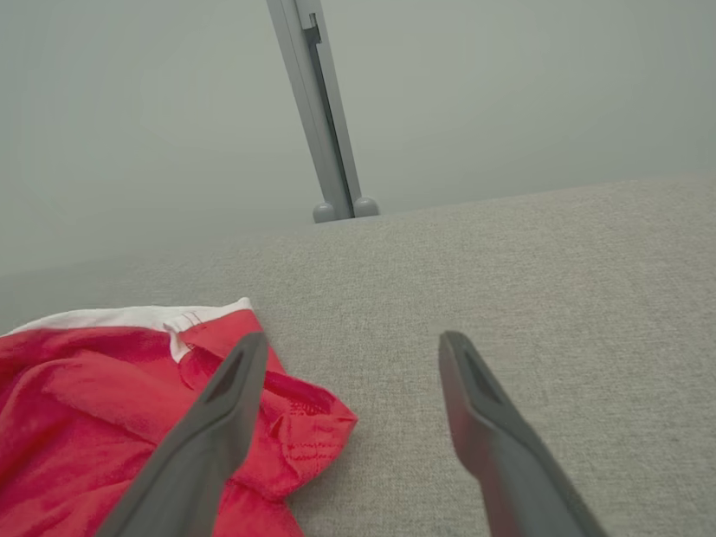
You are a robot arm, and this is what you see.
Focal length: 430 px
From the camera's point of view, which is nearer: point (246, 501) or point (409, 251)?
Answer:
Point (246, 501), it seems.
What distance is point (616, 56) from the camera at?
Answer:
I'd estimate 57.2 cm.
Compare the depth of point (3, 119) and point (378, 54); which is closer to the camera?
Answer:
Closer: point (378, 54)
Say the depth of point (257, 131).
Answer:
Close to 68.3 cm.
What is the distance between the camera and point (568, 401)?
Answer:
19.3 cm, roughly.
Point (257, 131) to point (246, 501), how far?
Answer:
I'd say 62.0 cm.
